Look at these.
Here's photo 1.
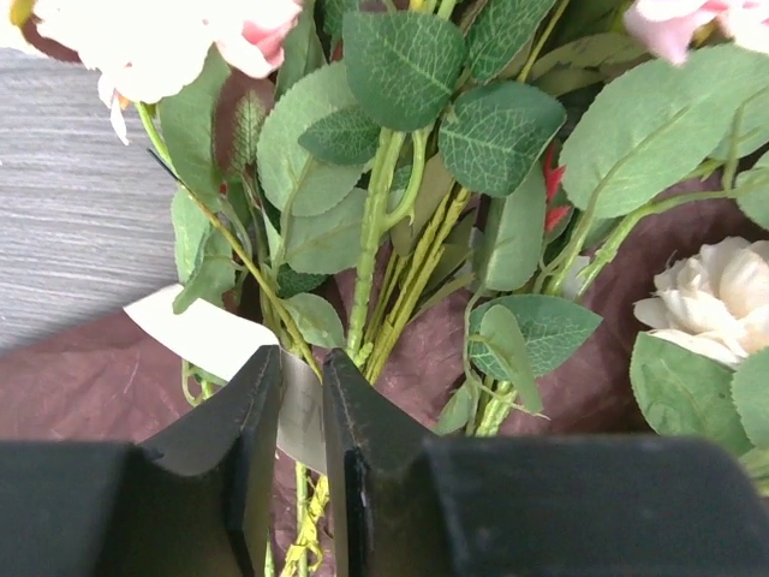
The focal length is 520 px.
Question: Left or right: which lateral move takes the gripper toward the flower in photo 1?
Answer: right

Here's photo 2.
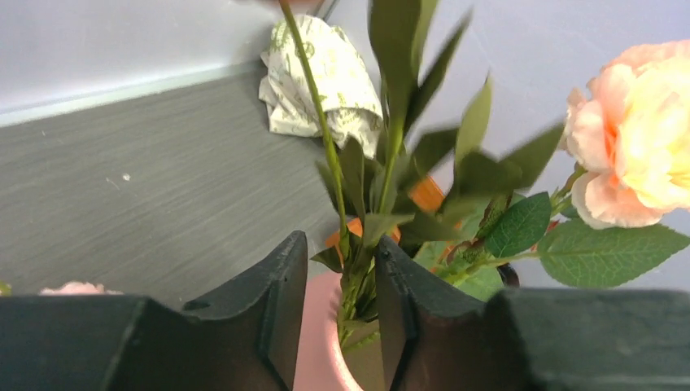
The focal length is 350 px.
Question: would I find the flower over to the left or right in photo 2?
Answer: right

